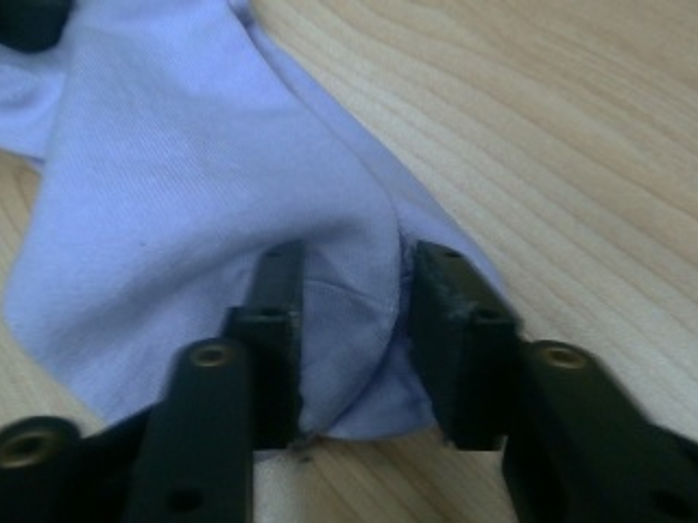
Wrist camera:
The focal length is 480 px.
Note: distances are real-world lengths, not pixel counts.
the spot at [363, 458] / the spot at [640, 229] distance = 93 mm
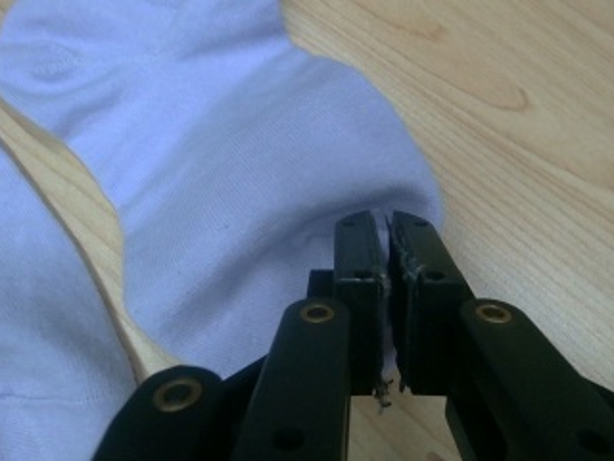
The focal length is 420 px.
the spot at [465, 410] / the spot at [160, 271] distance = 76 mm
